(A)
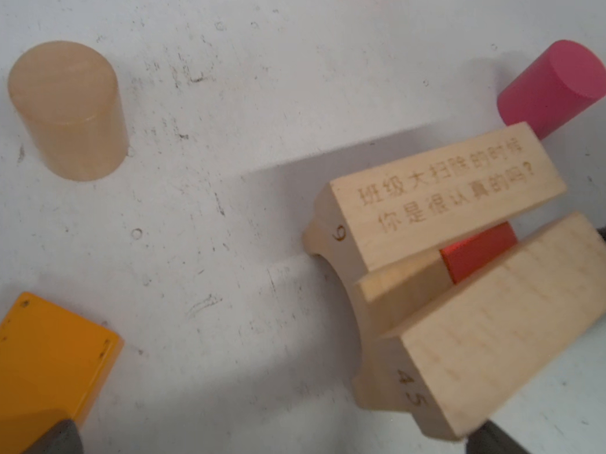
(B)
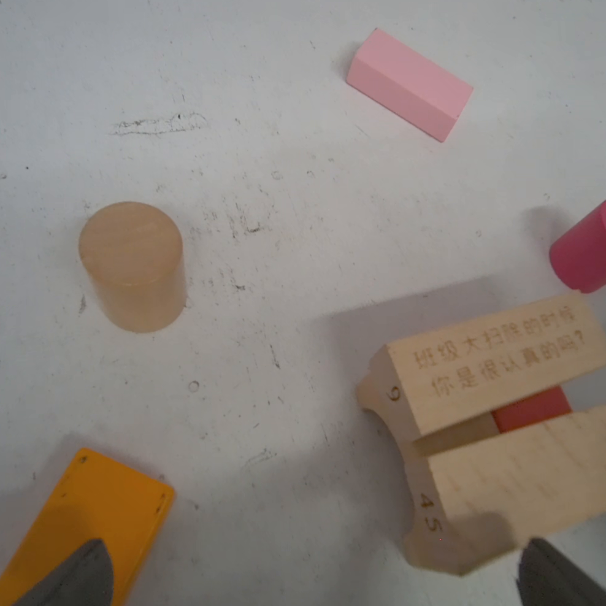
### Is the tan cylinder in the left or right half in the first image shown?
left

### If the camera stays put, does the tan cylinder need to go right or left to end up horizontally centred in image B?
right

